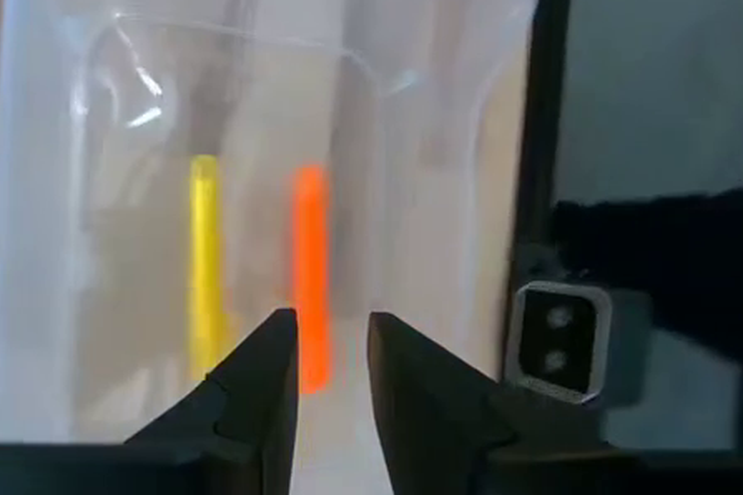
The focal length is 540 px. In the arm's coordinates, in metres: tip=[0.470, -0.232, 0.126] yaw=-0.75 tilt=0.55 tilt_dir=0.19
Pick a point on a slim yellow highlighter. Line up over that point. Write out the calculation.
Slim yellow highlighter: at (210, 343)
Where the gripper would land: (228, 320)
Offset right in the image: about -0.007 m
Offset up in the image: about -0.009 m
Image right, in the arm's axes = (cos(yaw), sin(yaw)) = (cos(-0.75), sin(-0.75)) = (0.732, -0.682)
Image up, in the arm's axes = (-sin(yaw), cos(yaw)) = (0.682, 0.732)
Move = offset right * image right + offset up * image up = -0.007 * (0.732, -0.682) + (-0.009) * (0.682, 0.732) = (-0.011, -0.002) m
Target = tip + move = (0.470, -0.232) + (-0.011, -0.002) = (0.459, -0.234) m
Length of the move = sqrt((-0.011)^2 + (-0.002)^2) = 0.011 m
Lined up before the move (within 0.02 m)? 0.011 < 0.02, so yes
